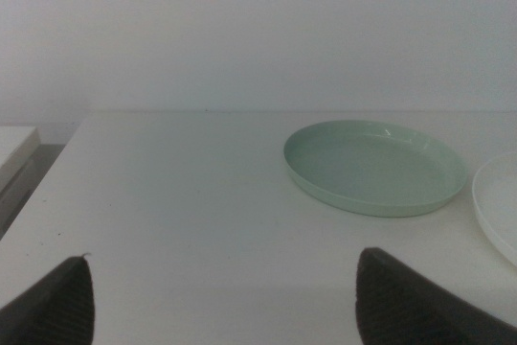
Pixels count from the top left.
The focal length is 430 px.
* **end effector to the mint green bowl seen at (374,165) axial:** 0.352 meters
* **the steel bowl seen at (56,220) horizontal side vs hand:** not in the image
